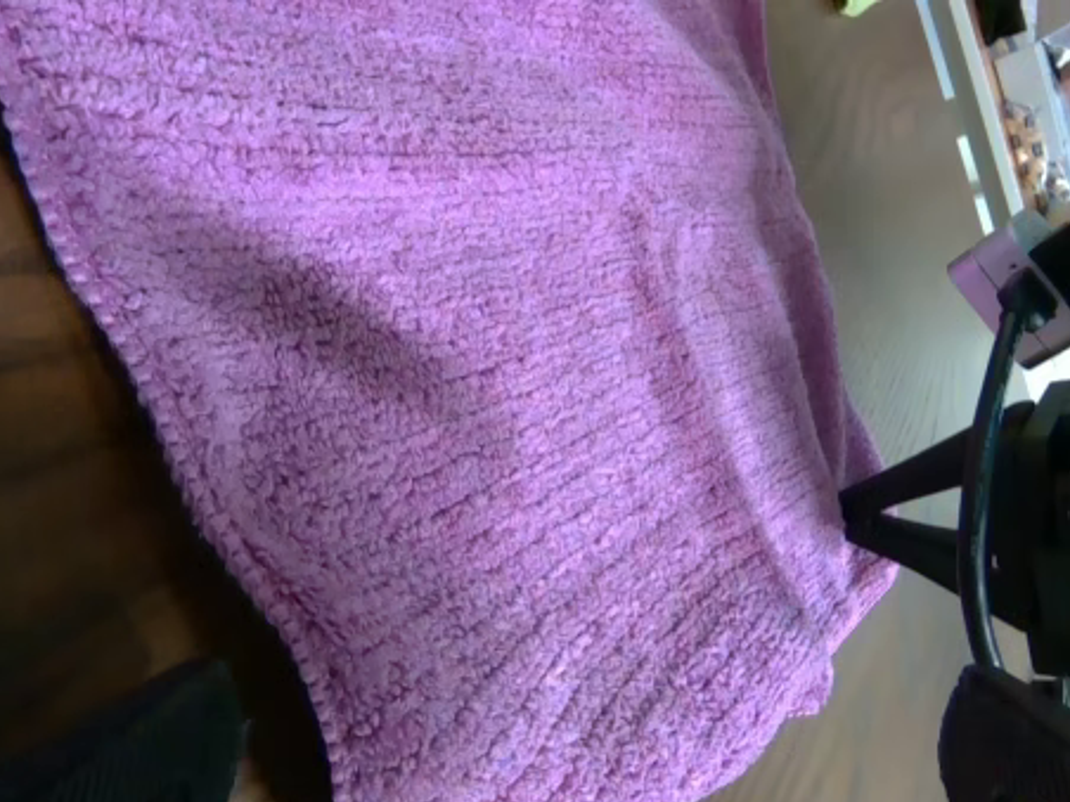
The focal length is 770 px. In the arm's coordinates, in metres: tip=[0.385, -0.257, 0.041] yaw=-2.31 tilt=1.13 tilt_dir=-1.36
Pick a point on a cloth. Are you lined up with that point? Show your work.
Cloth: at (432, 237)
Where the gripper would land if it went straight down: (379, 701)
Gap right in the image ≈ 0.006 m
Gap up in the image ≈ 0.090 m
Image right, in the arm's axes = (cos(yaw), sin(yaw)) = (cos(-2.31), sin(-2.31)) = (-0.674, -0.739)
Image up, in the arm's axes = (-sin(yaw), cos(yaw)) = (0.739, -0.674)
Move = gap right × image right + gap up × image up = 0.006 × (-0.674, -0.739) + 0.090 × (0.739, -0.674) = (0.062, -0.065) m
Target = tip + move = (0.385, -0.257) + (0.062, -0.065) = (0.447, -0.322) m
Length of the move = √(0.062² + (-0.065)²) = 0.090 m
Lined up (within 0.02 m)? 0.090 ≥ 0.02, so no
